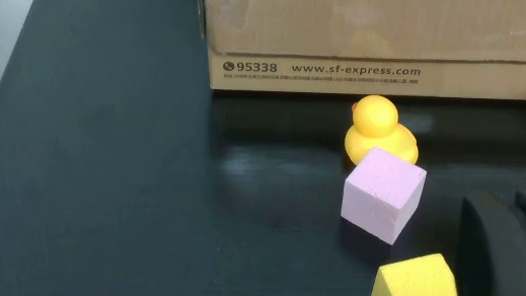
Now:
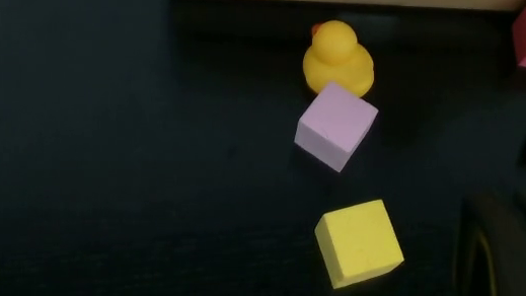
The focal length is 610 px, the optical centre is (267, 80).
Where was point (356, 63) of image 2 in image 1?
[398, 136]
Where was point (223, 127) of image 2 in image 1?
[267, 201]
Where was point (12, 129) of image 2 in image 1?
[55, 205]
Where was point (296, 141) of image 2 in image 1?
[343, 214]
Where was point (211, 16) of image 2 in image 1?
[252, 108]
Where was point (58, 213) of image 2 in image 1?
[95, 283]
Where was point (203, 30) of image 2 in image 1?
[244, 119]
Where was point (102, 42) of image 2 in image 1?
[148, 130]
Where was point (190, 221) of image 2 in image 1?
[234, 291]
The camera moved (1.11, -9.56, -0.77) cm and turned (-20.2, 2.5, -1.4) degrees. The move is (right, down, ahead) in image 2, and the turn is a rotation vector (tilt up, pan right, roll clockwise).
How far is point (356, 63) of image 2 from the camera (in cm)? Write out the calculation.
Same point in image 1: (398, 136)
Lens distortion: small
Corrected for the turn = (398, 136) rotated by (20.2, -2.5, 1.4) degrees = (375, -79)
Disparity in y = -79 - 63 = -142 px
Pixels from centre = -79 - 80 = -159 px
Depth = (focal length * move down - pixels from centre * move ahead) / disparity = (610 * (-9.56) - (-159) * (-0.77)) / (-142) = (-5831.6 - 122.43) / (-142) = -5954.03 / (-142) = 41.9 cm
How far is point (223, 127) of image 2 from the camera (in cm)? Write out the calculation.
Same point in image 1: (267, 201)
Lens distortion: small
Corrected for the turn = (267, 201) rotated by (20.2, -2.5, 1.4) degrees = (240, -17)
Disparity in y = -17 - 127 = -144 px
Pixels from centre = -17 - 80 = -97 px
Depth = (focal length * move down - pixels from centre * move ahead) / disparity = (610 * (-9.56) - (-97) * (-0.77)) / (-144) = (-5831.6 - 74.69) / (-144) = -5906.29 / (-144) = 41.0 cm
